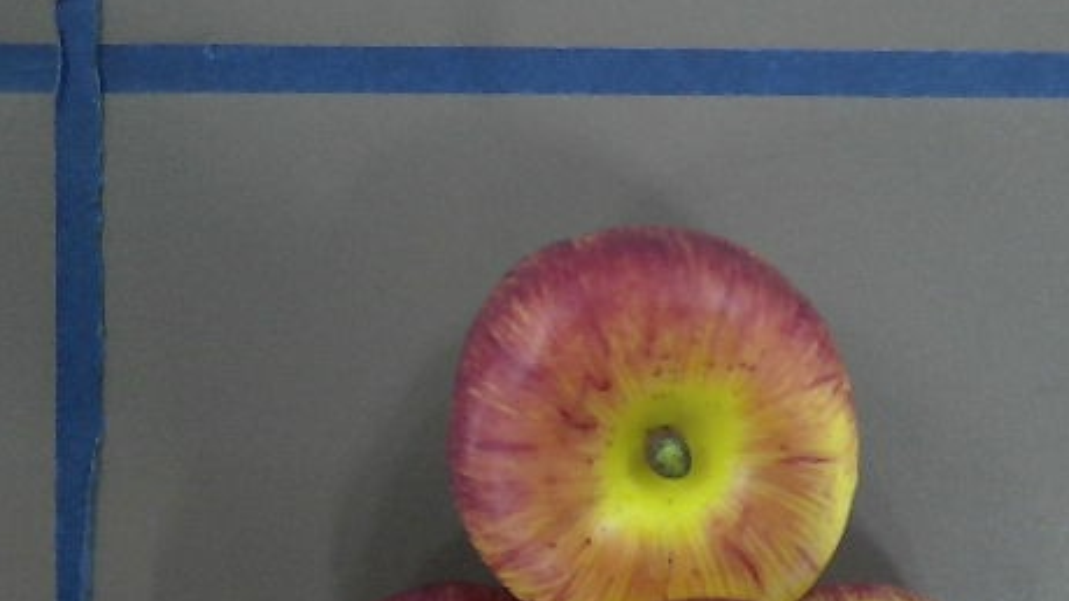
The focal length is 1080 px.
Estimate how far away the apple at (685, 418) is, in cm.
16.6
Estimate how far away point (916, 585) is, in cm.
22.6
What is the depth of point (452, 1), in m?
0.22
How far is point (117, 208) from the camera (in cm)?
21.6
